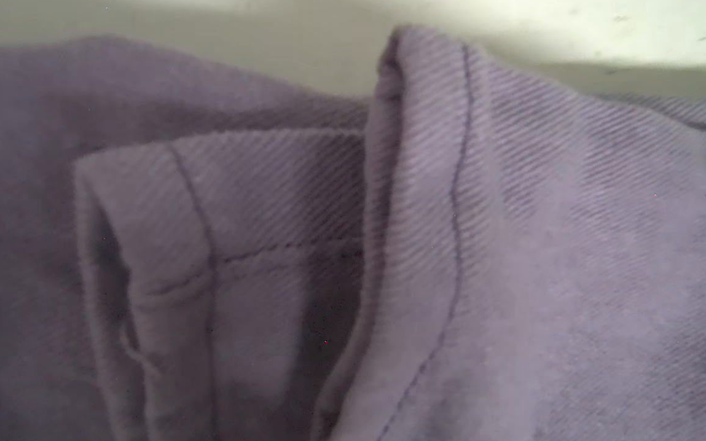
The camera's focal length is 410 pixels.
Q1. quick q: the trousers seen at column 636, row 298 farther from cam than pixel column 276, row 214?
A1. yes

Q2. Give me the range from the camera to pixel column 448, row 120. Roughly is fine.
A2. 9 cm

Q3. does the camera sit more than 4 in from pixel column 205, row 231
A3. no

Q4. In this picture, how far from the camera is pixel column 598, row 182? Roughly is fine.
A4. 10 cm

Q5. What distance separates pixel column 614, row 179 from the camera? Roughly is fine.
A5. 10 cm

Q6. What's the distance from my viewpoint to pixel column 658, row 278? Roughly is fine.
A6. 11 cm

